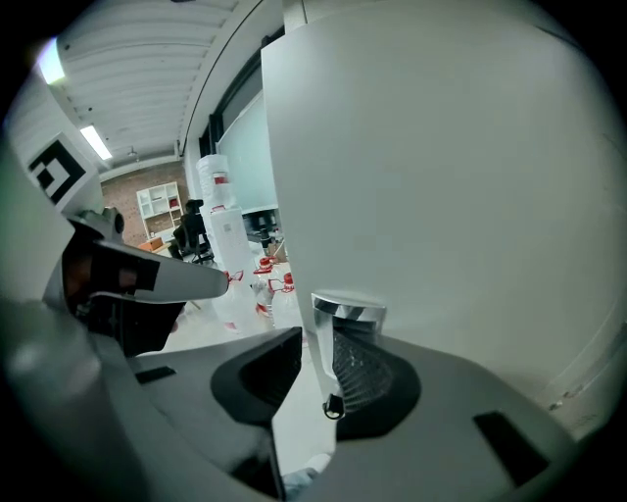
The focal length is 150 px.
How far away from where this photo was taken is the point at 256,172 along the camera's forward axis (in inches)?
52.55

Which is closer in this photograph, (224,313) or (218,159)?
(224,313)

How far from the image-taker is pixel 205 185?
3.129 ft

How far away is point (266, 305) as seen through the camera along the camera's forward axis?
0.912 metres

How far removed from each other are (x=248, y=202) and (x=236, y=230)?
2.246 ft

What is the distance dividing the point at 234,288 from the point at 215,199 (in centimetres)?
74.7

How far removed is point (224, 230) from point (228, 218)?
0.351 feet

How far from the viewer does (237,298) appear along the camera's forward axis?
0.813 m

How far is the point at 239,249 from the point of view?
1194 mm

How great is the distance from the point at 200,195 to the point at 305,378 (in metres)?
3.279

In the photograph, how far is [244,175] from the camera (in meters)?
1.495

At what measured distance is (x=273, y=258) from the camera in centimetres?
103.9

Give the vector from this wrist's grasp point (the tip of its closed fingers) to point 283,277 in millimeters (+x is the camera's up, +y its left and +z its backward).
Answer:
(-75, 160, -632)

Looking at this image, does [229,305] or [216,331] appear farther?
[216,331]

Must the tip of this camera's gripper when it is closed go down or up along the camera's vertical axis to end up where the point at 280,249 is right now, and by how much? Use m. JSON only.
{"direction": "up", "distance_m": 0.077}

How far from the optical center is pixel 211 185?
0.960 m

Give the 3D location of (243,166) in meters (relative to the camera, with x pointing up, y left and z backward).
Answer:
(0.990, 0.831, -1.448)

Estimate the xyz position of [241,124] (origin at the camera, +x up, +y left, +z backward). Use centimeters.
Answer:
(144.8, 83.9, -124.3)

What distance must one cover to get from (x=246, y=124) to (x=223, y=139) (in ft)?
2.405

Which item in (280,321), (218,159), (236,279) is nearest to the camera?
(280,321)

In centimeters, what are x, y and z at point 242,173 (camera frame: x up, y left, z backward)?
(93.4, 86.3, -150.3)

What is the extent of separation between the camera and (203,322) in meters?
1.040

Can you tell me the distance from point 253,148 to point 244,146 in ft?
0.705

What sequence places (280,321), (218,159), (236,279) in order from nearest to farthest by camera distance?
(280,321), (236,279), (218,159)

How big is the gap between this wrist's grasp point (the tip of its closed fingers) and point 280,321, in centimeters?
67.1

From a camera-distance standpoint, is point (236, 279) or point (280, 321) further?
point (236, 279)
